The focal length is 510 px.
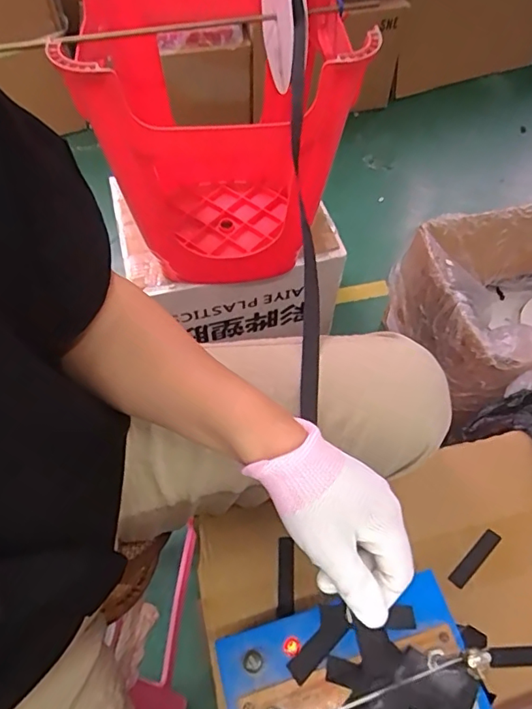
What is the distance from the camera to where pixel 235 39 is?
137.5 centimetres

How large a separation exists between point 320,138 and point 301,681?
0.594 m

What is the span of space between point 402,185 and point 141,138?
116.6cm

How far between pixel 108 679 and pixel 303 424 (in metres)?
0.299

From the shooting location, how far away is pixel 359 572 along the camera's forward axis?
32.4 centimetres

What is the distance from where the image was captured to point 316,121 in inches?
24.65

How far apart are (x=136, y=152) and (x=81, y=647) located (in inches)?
20.64

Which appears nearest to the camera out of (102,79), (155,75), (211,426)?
(211,426)

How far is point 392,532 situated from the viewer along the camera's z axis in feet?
1.072

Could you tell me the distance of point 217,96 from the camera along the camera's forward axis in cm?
155.6

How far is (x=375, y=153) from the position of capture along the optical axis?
1.587 m

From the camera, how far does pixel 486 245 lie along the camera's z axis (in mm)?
1042

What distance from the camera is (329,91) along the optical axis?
57.4cm

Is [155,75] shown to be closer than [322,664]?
No

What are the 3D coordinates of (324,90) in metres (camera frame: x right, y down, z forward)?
(0.067, -0.304, 0.567)

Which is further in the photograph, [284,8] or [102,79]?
[284,8]

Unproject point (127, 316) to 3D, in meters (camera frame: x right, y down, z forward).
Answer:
(-0.103, -0.029, 0.380)

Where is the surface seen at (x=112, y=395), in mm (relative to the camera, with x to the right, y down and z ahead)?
(-115, 30, 387)

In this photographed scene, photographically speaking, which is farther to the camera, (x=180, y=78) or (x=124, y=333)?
(x=180, y=78)

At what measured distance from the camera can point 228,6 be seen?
755 millimetres

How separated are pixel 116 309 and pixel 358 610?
0.848 feet

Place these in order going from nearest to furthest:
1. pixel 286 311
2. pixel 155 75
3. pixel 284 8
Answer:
pixel 284 8 < pixel 155 75 < pixel 286 311

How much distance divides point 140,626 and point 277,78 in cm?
77.7
